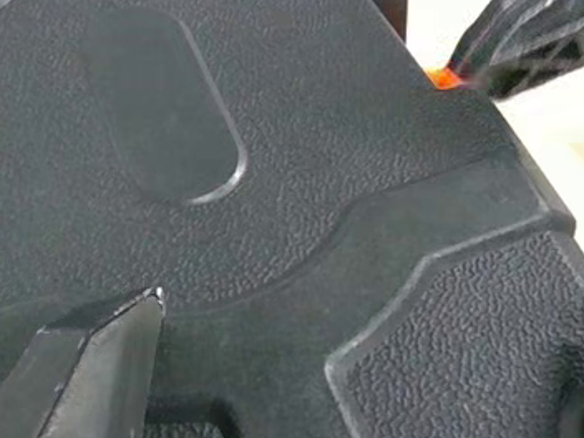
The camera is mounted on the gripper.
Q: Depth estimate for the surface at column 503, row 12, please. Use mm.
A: 174 millimeters
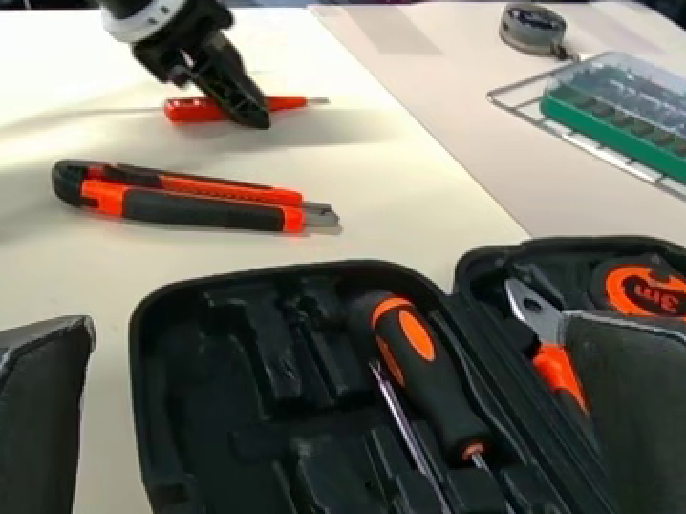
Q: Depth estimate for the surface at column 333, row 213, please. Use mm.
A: 411 millimeters
